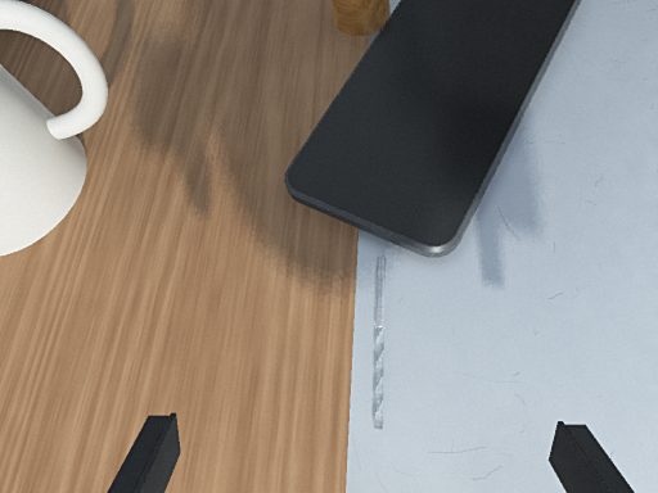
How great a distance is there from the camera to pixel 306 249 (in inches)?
7.41

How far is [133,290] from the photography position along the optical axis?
19.4cm

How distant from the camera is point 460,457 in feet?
0.48

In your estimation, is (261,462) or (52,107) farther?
(52,107)

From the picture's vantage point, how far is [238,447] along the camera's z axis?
0.527ft

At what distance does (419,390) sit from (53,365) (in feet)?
0.47

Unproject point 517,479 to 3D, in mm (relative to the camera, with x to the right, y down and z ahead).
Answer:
(58, 72, 143)

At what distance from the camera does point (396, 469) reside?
15.0 centimetres

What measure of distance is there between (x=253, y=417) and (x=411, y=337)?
0.06 m

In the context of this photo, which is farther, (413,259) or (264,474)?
(413,259)

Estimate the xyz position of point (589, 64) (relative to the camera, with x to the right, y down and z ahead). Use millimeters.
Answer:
(113, -79, 202)

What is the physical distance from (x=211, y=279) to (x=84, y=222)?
7.3 cm

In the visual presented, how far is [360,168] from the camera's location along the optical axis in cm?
19.0

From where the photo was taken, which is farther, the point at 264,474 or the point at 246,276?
the point at 246,276

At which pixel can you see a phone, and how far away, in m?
[428,118], 0.195 m

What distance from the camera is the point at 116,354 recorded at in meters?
0.18

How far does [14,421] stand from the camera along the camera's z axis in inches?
7.05

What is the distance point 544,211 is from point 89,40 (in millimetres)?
263
